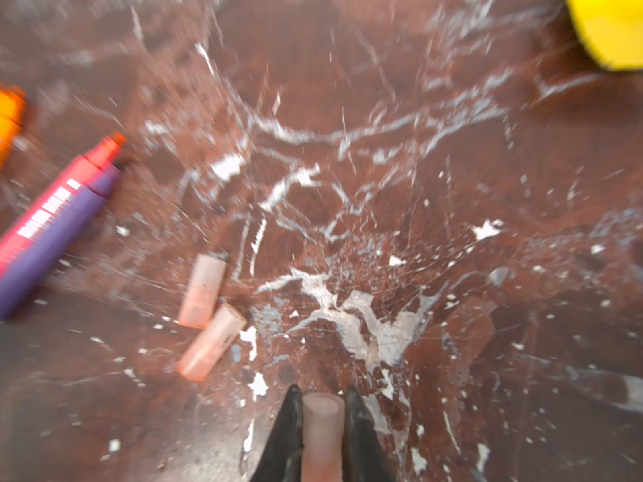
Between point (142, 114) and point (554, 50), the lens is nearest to point (554, 50).
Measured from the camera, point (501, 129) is 16.0 centimeters away.
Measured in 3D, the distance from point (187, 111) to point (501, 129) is 20.5 centimeters.
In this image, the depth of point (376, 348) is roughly 13.8 centimeters.
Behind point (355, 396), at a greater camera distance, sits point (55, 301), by 8.3 centimeters.
